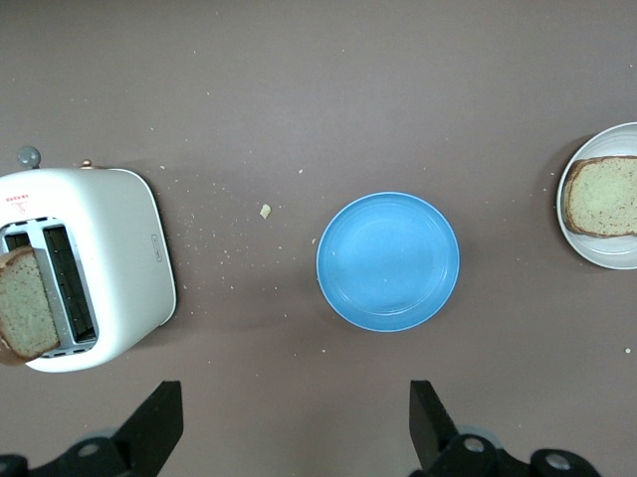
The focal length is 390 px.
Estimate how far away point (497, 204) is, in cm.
54.0
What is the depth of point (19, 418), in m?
0.61
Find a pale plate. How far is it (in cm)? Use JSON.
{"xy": [615, 252], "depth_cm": 53.4}
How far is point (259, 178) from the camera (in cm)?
54.2
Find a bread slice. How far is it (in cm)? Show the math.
Position in the image: (27, 327)
Endpoints: (29, 245), (29, 360)
Apparent size = 360 - 245 = 115 px
Real size: about 11.6 cm
Depth = focal length * real size / apparent size = 390 * 11.6 / 115 = 39.3 cm
